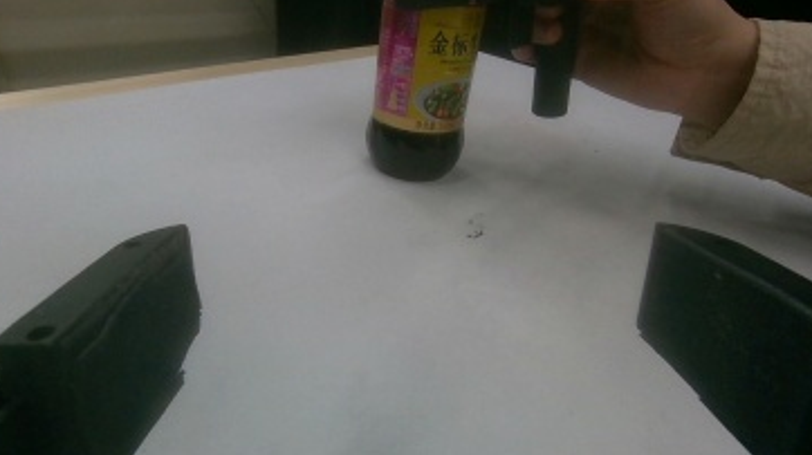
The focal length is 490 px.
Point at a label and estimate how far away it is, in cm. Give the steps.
Pixel: (427, 36)
Edges: (379, 40), (477, 49)
Size in the image = sqrt((477 - 379)**2 + (49 - 40)**2) = 98 px
Real size ~ 5.8 cm
Depth = focal length * real size / size in the image = 490 * 5.8 / 98 = 29.0 cm
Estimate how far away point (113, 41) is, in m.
1.43
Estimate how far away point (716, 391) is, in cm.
7.5
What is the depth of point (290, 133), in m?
0.37
